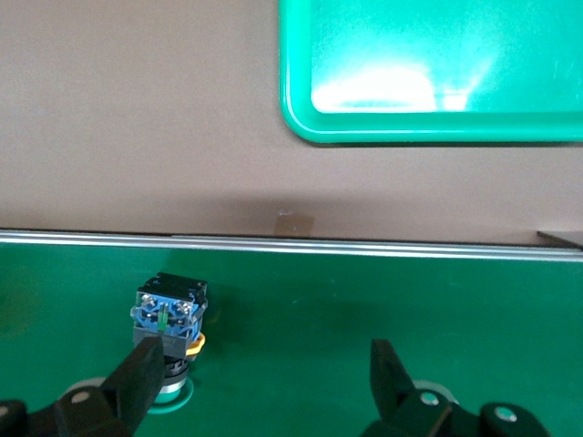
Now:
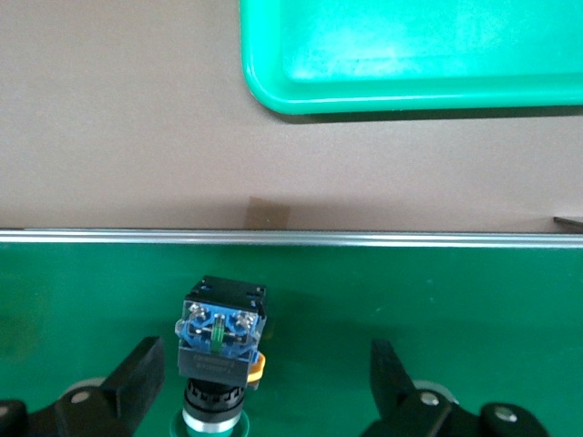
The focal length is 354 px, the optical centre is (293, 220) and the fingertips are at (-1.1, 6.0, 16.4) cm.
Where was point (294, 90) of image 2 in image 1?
[322, 122]
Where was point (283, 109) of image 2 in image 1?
[312, 138]
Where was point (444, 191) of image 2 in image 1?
[446, 207]
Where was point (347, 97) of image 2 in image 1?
[367, 130]
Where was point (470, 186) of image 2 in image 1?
[467, 203]
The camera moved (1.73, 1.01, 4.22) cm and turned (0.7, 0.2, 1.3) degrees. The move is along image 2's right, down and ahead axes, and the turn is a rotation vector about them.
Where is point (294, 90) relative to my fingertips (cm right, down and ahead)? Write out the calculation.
In image 1: (322, 122)
Lens distortion: small
With the camera's turn undone = (322, 122) rotated by (-0.7, -0.2, -1.3) degrees = (318, 126)
Parallax in y = 126 - 90 = 36 px
Pixels from centre = 126 - 220 = -94 px
Depth = (focal length * move down - pixels from centre * move ahead) / parallax = (354 * 1.01 - (-94) * 4.22) / 36 = (357.54 - (-396.68)) / 36 = 754.22 / 36 = 21.0 cm
Right of the camera = (x - centre x) * depth / focal length = (294 - 293) * 21.0 / 354 = 0.1 cm
Down from the camera = (y - centre y) * depth / focal length = (90 - 220) * 21.0 / 354 = -7.7 cm
From the fingertips = (right, down, depth) - fingertips = (0.1, -7.7, 21.0) - (-1.1, 6.0, 16.4) = (1.2, -13.7, 4.6) cm
Is that point where the fingertips would close? no
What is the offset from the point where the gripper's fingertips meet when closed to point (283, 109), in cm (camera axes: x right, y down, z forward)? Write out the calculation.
In image 1: (312, 138)
Lens distortion: small
With the camera's turn undone = (312, 138) rotated by (-0.7, -0.2, -1.3) degrees = (309, 142)
Parallax in y = 142 - 109 = 33 px
Pixels from centre = 142 - 220 = -78 px
Depth = (focal length * move down - pixels from centre * move ahead) / parallax = (354 * 1.01 - (-78) * 4.22) / 33 = (357.54 - (-329.16)) / 33 = 686.7 / 33 = 20.8 cm
Right of the camera = (x - centre x) * depth / focal length = (283 - 293) * 20.8 / 354 = -0.6 cm
Down from the camera = (y - centre y) * depth / focal length = (109 - 220) * 20.8 / 354 = -6.5 cm
From the fingertips = (right, down, depth) - fingertips = (-0.6, -6.5, 20.8) - (-1.1, 6.0, 16.4) = (0.5, -12.5, 4.4) cm
Is that point where the fingertips would close? no
